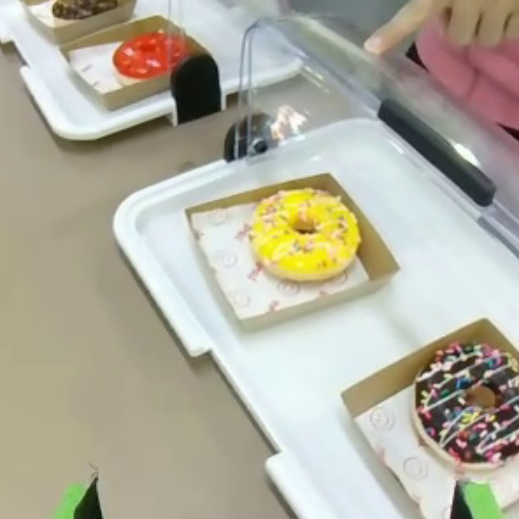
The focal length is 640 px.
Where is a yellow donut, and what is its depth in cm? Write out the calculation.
Location: (304, 230)
Opposite edges: (249, 235), (358, 235)
Apparent size = 358 - 249 = 109 px
Real size ≈ 9.1 cm
Distance from the camera = focal length · real size / apparent size = 640 · 9.1 / 109 = 53.4 cm
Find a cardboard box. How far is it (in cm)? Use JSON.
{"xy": [62, 28], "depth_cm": 74.2}
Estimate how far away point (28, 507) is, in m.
0.412
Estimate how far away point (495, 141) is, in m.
0.382
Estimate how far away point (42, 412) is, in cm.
45.6
